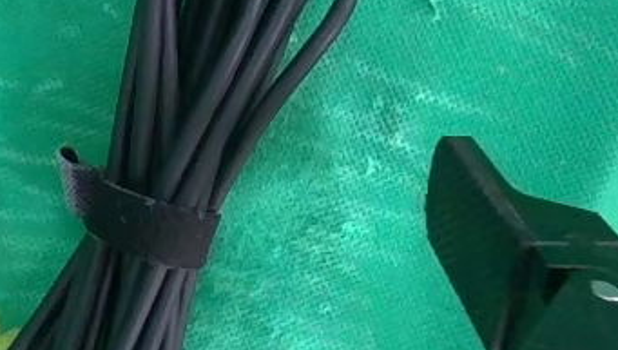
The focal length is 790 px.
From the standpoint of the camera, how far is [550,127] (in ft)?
0.59

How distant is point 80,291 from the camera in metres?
0.15

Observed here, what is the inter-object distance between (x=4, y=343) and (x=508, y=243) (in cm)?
11.0

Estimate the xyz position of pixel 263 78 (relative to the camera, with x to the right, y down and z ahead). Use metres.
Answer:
(-0.009, -0.018, 0.149)

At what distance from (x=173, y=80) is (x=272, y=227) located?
0.152 ft

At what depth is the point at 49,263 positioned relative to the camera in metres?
0.17

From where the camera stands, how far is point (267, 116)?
6.00 inches

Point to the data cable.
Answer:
(198, 107)

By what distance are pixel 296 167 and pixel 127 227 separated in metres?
0.04

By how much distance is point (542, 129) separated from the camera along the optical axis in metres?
0.18

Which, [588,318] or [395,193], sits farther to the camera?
[395,193]

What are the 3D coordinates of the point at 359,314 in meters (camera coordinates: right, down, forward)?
(0.010, 0.031, 0.183)

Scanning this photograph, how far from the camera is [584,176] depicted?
7.28 inches

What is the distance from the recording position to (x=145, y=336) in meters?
0.15

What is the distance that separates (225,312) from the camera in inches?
7.01

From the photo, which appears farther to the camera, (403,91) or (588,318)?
(403,91)
